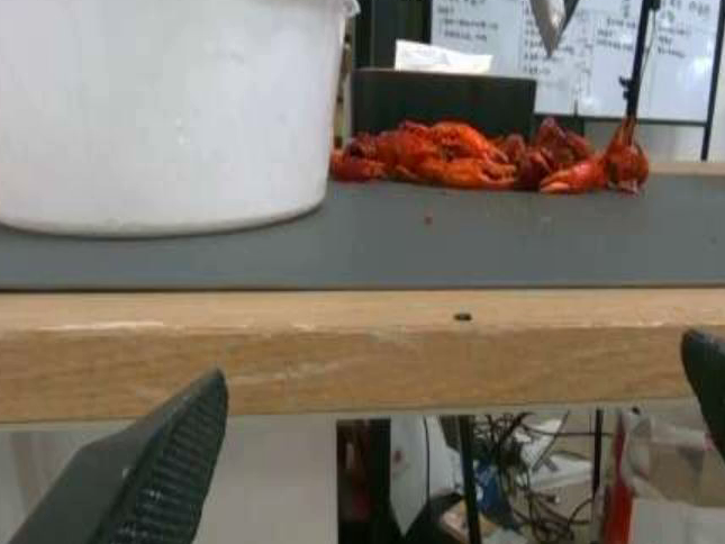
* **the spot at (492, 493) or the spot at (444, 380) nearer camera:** spot at (444, 380)
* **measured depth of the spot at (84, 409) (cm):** 17
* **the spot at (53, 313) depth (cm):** 18
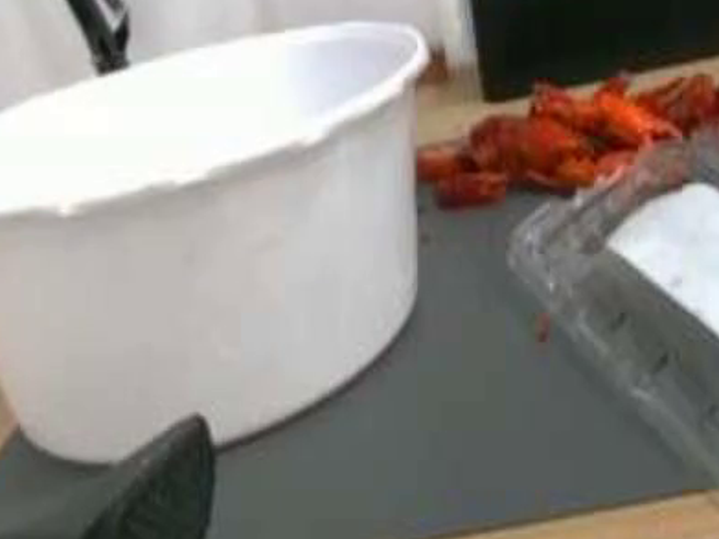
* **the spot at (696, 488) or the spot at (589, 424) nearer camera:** spot at (696, 488)
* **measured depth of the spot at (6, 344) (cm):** 37
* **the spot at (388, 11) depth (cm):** 84
